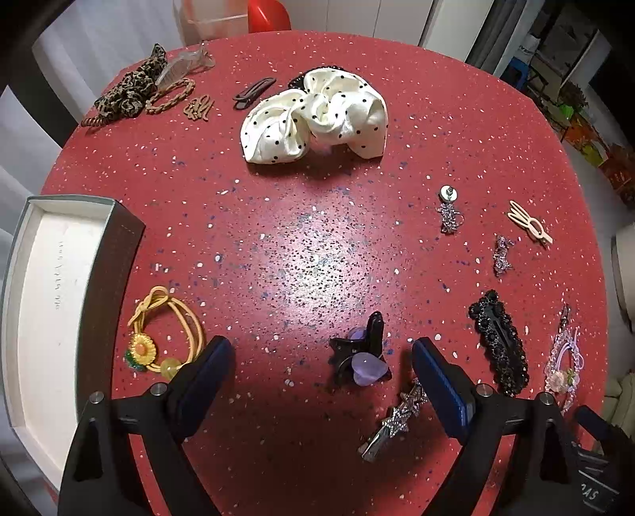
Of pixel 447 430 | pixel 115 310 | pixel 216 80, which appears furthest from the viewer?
pixel 216 80

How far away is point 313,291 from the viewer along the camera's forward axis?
13.2 centimetres

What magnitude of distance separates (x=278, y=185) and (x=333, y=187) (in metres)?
0.04

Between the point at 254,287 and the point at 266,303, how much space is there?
0.037 feet

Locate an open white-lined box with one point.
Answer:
[60,302]

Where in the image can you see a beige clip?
(530, 226)

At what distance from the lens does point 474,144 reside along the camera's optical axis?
0.563 ft

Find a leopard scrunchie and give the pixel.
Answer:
(133, 87)

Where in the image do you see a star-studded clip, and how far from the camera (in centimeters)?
[393, 421], 10.7 centimeters

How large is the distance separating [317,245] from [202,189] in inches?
3.45

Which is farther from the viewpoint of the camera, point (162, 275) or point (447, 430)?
point (162, 275)

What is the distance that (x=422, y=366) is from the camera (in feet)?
0.32

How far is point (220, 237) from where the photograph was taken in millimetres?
137

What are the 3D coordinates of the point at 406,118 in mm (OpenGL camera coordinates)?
(75, 133, -173)

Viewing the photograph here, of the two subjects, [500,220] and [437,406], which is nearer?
[437,406]

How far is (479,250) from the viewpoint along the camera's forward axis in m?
0.14

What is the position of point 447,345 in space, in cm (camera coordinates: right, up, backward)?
(7.6, -4.4, -12.7)

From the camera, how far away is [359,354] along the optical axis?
10.0cm

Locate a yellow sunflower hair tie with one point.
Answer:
(163, 337)

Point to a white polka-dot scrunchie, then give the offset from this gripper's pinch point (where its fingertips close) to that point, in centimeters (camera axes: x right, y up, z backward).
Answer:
[318,119], offset (-0.1, 11.1, 2.3)

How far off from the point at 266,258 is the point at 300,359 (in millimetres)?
58

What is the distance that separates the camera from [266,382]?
118 millimetres

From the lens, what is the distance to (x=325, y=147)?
0.516 ft
